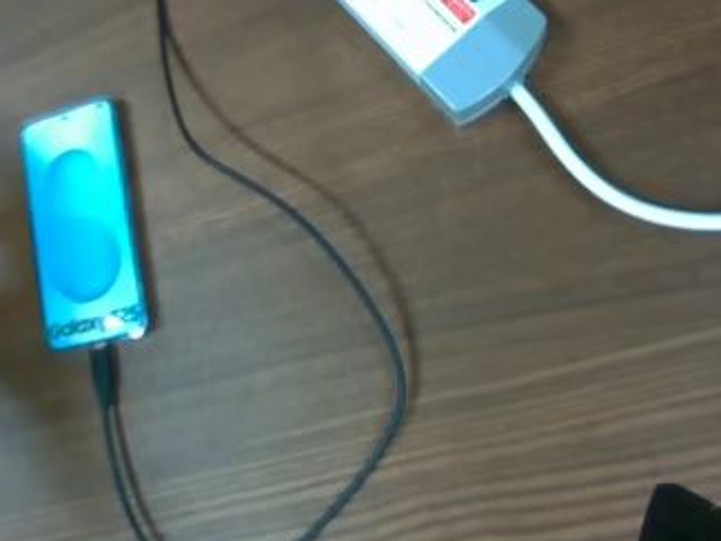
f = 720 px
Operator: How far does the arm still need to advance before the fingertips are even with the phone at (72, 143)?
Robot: 35.5 centimetres.
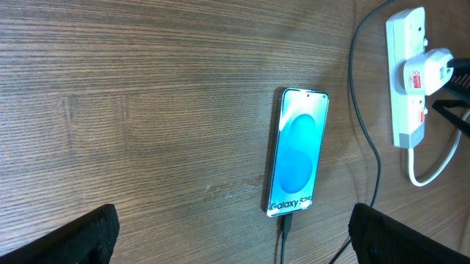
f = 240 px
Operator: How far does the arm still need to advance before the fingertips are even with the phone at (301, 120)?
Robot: 17.3 centimetres.
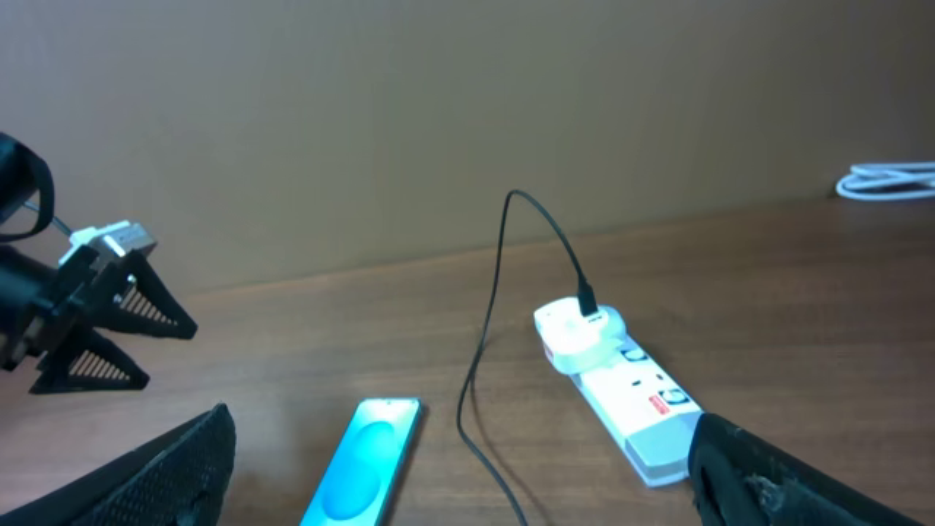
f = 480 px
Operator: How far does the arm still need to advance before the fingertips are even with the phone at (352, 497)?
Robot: 19.1 centimetres.
